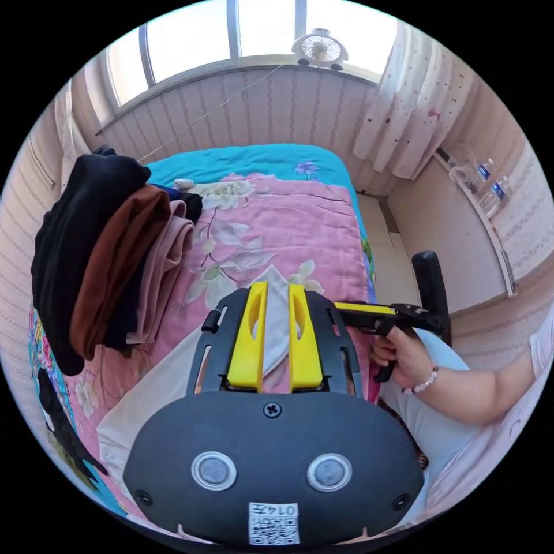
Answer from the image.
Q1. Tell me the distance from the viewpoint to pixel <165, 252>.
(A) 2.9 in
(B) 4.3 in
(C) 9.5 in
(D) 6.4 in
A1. (C)

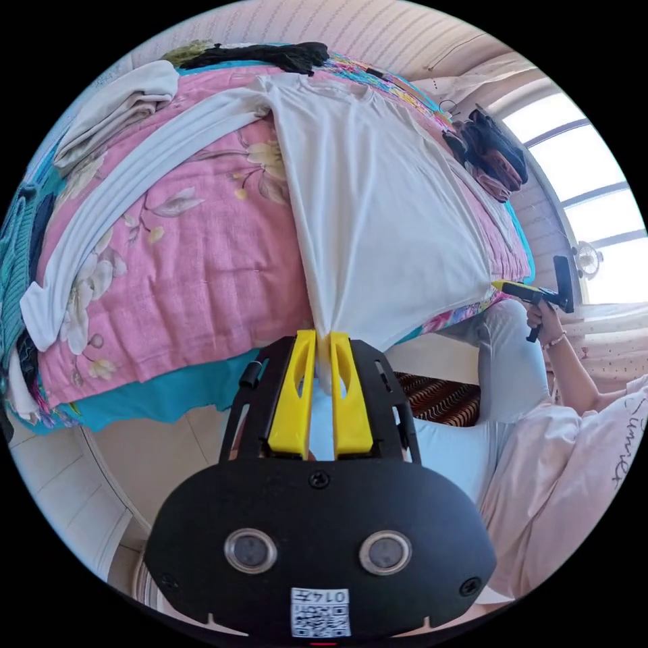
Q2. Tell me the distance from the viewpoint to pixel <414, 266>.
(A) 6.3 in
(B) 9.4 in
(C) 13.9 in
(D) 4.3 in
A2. (B)

